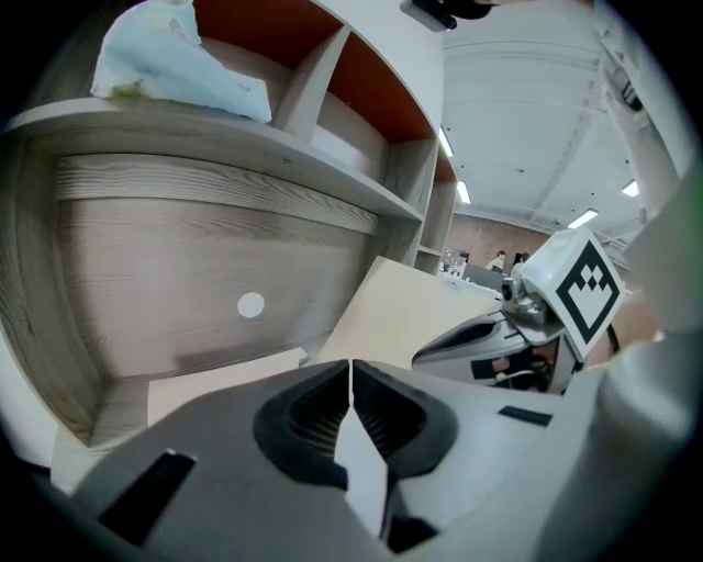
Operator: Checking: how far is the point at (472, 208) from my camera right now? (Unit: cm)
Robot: 401.9 cm.
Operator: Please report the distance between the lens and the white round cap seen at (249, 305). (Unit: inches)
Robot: 10.5 in.
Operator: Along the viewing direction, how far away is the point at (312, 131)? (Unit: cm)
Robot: 23.7 cm.
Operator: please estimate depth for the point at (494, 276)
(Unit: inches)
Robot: 71.6 in.
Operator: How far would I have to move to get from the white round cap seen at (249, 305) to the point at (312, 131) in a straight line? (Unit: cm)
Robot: 33.7 cm.
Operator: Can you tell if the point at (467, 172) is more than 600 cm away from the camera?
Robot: No.
